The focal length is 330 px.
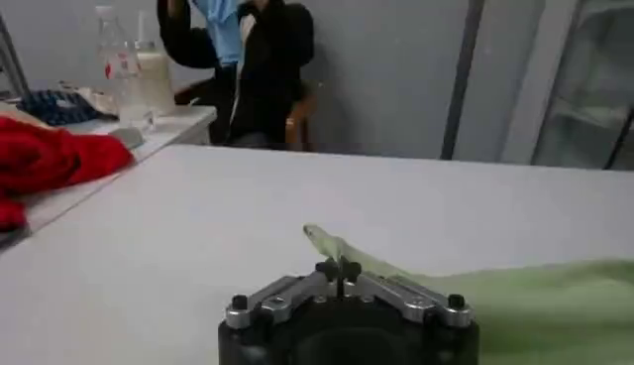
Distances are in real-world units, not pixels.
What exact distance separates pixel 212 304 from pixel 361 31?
1.643 meters

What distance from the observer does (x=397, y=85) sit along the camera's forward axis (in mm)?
1721

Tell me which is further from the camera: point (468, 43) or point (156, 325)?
point (468, 43)

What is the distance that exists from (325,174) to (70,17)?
2063mm

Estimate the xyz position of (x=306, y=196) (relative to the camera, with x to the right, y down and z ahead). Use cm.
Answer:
(-1.6, 1.4, 44.5)

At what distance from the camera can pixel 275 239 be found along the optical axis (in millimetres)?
358

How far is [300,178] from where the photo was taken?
0.494 meters

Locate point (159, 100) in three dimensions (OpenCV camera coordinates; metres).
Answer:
(-0.371, -0.202, 0.763)

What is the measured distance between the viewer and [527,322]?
0.734 feet

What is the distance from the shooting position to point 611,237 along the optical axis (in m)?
0.375

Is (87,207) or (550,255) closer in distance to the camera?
(550,255)

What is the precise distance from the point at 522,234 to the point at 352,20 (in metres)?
1.520

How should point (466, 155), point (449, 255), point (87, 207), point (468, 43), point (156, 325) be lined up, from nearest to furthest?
point (156, 325), point (449, 255), point (87, 207), point (468, 43), point (466, 155)

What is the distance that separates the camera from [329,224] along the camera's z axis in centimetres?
38.5

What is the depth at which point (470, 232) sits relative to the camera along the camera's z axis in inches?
14.83

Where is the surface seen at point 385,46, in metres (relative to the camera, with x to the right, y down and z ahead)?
(0.343, -0.709, 1.646)

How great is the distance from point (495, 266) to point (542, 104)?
1.441 meters

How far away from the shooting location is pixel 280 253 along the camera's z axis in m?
0.337

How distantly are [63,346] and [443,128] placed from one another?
1832mm

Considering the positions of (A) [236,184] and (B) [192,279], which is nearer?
(B) [192,279]

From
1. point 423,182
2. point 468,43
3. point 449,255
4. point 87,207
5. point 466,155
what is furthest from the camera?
point 466,155

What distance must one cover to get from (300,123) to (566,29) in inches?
45.40

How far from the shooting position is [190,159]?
1.814ft
